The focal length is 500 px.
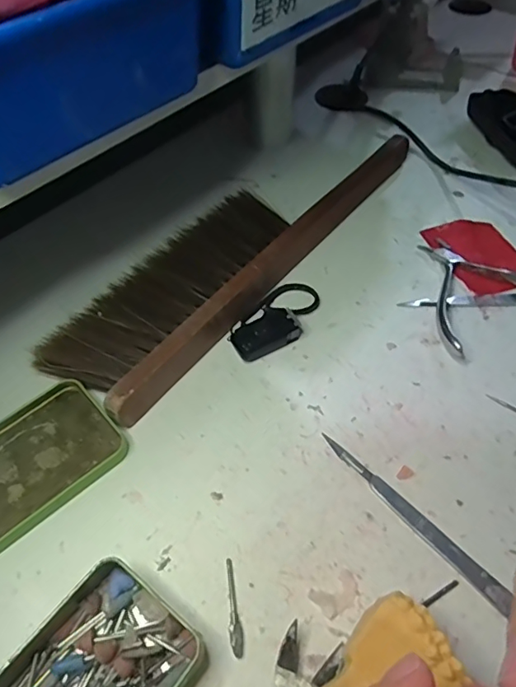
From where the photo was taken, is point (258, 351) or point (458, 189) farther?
point (458, 189)

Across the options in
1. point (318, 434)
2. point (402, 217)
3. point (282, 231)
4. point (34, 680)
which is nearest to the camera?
point (34, 680)

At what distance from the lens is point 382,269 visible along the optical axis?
1.305 ft

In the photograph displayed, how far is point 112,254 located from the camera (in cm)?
48.7

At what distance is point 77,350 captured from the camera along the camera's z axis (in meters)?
0.326

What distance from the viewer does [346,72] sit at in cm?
60.6

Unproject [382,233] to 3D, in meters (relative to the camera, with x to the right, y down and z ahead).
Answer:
(0.105, -0.093, 0.426)

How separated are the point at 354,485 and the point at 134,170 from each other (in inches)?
13.54

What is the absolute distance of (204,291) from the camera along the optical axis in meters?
0.359

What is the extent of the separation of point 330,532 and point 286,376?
104 mm

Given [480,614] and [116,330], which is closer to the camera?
[480,614]

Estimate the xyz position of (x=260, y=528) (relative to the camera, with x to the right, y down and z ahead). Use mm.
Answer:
(2, 101, 276)

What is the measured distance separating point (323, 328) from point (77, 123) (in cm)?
20.2

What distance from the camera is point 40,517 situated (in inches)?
11.11

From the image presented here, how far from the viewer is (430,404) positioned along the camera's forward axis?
320mm

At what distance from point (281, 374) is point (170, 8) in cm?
21.3

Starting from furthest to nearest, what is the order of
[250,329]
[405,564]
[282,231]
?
1. [282,231]
2. [250,329]
3. [405,564]

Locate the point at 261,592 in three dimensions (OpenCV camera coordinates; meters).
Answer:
(0.002, 0.127, 0.256)

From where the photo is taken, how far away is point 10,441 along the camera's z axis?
309mm

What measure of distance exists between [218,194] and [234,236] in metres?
0.111

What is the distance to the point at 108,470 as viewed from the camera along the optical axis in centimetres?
29.8

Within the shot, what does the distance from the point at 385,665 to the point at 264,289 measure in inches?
9.37
